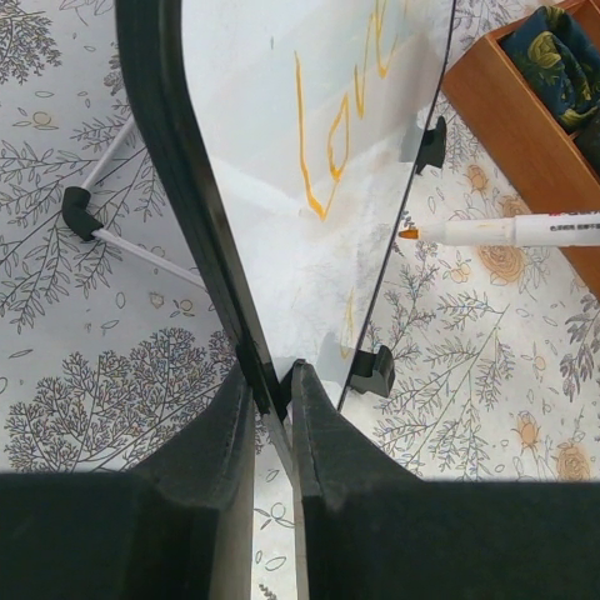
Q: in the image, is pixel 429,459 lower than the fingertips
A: yes
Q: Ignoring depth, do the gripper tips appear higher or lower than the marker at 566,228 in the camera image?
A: lower
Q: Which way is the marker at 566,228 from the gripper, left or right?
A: right
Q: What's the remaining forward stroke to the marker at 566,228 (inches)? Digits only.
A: 1.5
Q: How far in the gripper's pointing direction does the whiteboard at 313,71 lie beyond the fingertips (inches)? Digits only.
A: 1.3
